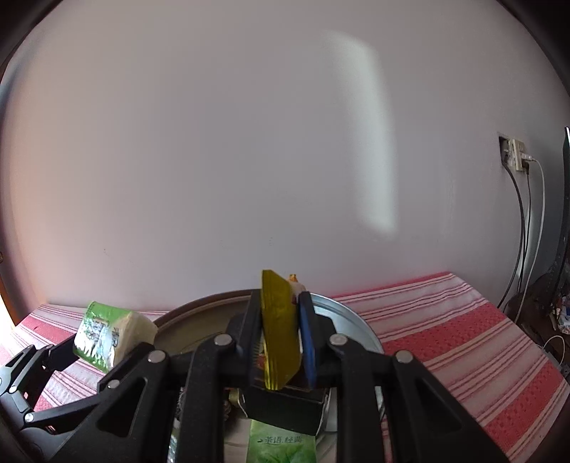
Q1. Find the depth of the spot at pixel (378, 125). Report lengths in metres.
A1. Somewhere near 0.296m.

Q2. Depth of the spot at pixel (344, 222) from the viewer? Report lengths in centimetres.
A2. Somewhere near 34.7cm.

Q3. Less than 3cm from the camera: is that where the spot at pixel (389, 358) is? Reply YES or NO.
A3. NO

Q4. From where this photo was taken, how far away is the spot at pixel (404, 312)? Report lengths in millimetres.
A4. 297mm from the camera.

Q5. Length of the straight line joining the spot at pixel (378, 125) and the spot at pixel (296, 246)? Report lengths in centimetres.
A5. The distance is about 24.5cm.

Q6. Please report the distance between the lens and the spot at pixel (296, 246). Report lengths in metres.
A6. Somewhere near 0.359m.

